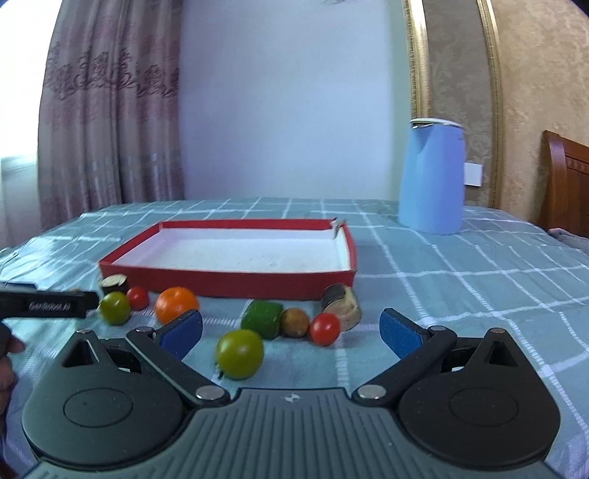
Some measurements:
closest to lens, the point at [259, 13] or the point at [352, 404]: The point at [352, 404]
range the point at [151, 258] to the point at [422, 349]: 15.9 inches
the point at [259, 102] depth value: 47.5 inches
straight-line distance the point at [352, 404] to the point at [259, 13]: 62.3 inches
